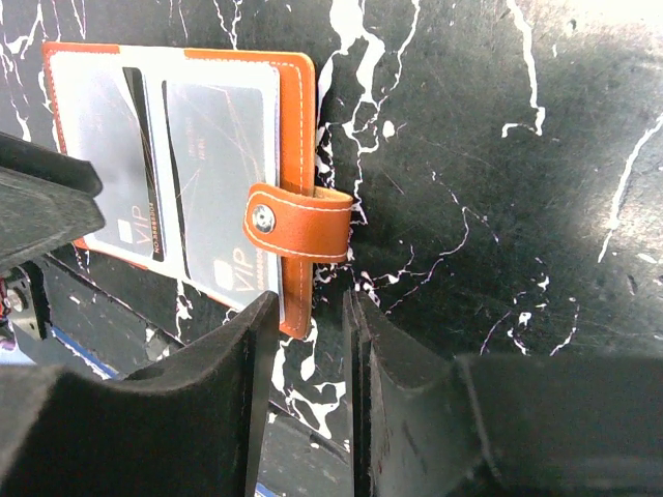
### Does point column 197, row 284 appear closer to the camera than point column 247, row 116 in this picture?
No.

### i need the depth for point column 555, row 350
Answer in centimeters.
12.6

### Say which is nearer to the lens: point column 76, row 107 or point column 518, row 216.
point column 518, row 216

### What's the camera depth reading for point column 508, row 57, in centimeters?
10.6

### How far does point column 76, row 107 sit from point column 518, row 216, in centimeters?
19.4

### Please report the distance between the lens and point column 276, row 201. Answer in centimeters.
12.6

